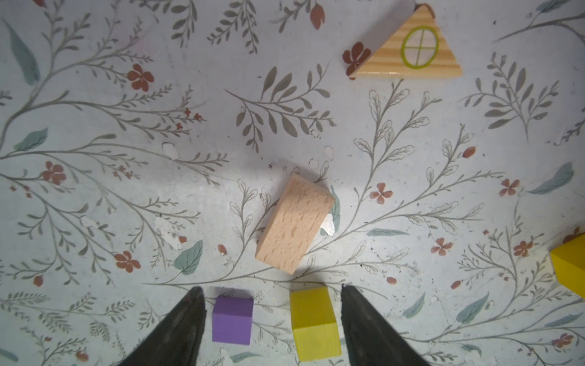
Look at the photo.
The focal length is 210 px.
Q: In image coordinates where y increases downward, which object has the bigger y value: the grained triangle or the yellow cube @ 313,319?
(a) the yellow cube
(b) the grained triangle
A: (a)
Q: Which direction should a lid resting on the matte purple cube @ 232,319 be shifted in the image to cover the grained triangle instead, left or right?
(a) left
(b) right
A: (b)
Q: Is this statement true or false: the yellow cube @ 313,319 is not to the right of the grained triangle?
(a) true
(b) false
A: (a)
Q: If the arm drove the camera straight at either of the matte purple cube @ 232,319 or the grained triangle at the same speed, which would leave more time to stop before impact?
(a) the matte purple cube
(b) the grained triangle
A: (a)
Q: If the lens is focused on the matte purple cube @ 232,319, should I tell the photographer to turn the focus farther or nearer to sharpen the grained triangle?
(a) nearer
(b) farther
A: (a)
